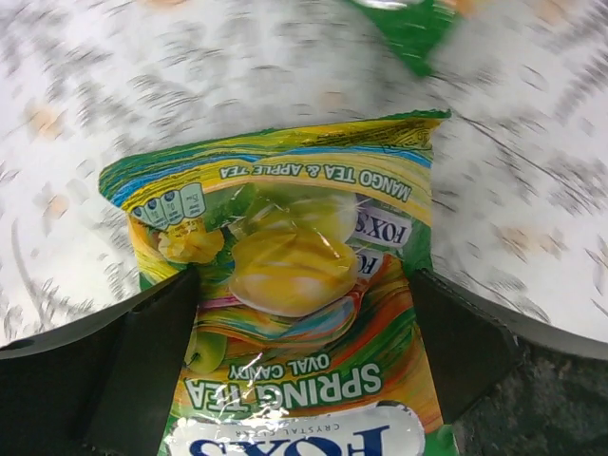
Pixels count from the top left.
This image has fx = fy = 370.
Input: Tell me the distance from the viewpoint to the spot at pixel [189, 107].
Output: About 16.4 cm.
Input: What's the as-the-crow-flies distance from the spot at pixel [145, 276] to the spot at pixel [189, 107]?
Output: About 7.6 cm.
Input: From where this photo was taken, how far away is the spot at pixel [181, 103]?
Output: About 16.4 cm.
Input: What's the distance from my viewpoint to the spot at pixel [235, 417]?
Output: About 14.2 cm.
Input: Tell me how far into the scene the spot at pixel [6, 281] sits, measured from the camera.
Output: About 17.6 cm.
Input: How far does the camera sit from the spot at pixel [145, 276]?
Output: About 14.6 cm.
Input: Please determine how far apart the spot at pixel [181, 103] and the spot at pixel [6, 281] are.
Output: About 12.1 cm.
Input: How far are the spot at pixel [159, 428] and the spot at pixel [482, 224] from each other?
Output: About 14.1 cm.
